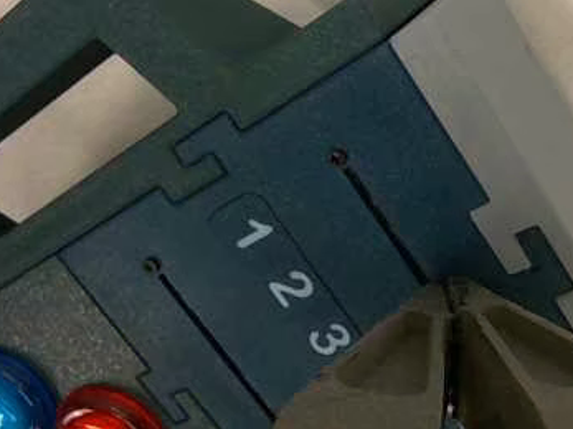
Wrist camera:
**Question:** Let me know the depth of the spot at (479, 345).
**Answer:** 10.8 centimetres

**Question:** How far apart are the spot at (479, 345) and the spot at (535, 335) in real space, point to point?
**Answer:** 1.0 centimetres

**Question:** How far away does the spot at (182, 314) sit from the point where this was shot?
**Answer:** 17.6 centimetres

